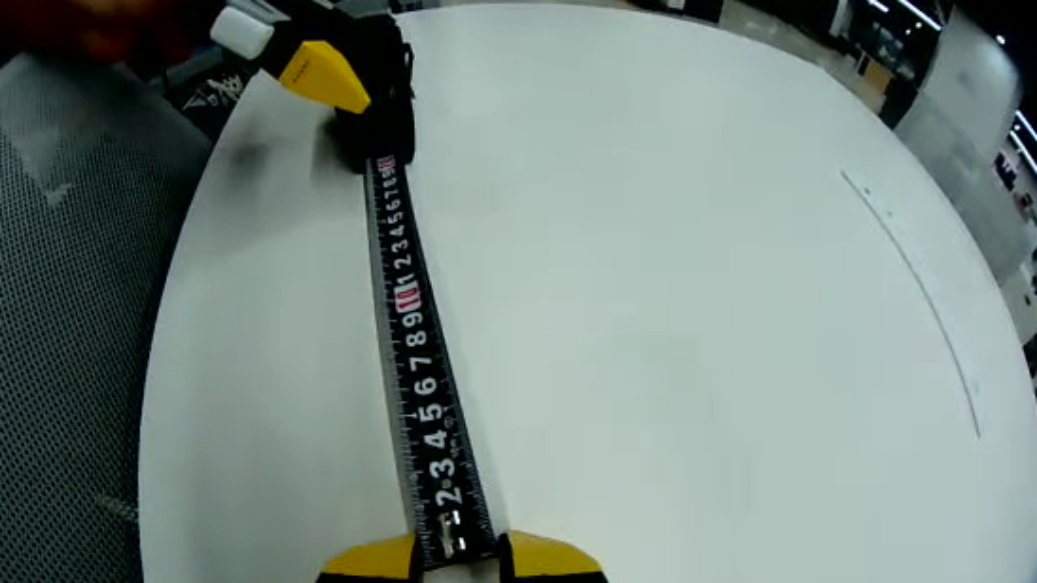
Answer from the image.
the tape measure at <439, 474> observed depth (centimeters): 12
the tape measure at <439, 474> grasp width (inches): 1
